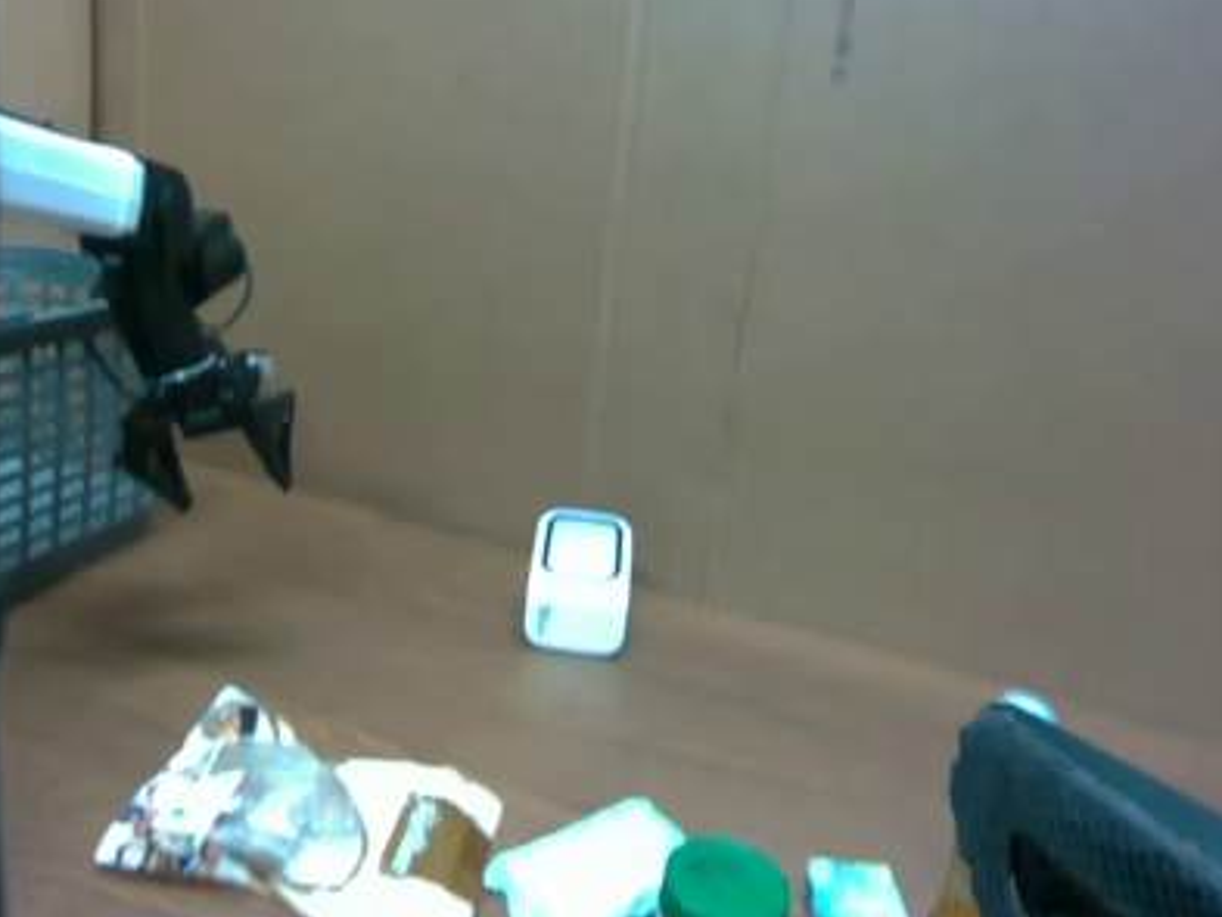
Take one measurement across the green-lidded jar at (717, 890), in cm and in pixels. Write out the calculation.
Actual size ≈ 6.6 cm
Opposite edges: (660, 890), (788, 890)
Size in pixels = 788 − 660 = 128 px
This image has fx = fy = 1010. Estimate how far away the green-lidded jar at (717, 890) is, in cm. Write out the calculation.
Distance = focal length × actual size / size in pixels = 1010 × 6.6 / 128 = 52.1 cm
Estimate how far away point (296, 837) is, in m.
0.61
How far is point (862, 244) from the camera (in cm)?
88.6
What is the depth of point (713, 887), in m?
0.52
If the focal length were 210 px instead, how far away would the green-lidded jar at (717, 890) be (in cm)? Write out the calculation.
Distance = focal length × actual size / size in pixels = 210 × 6.6 / 128 = 10.8 cm
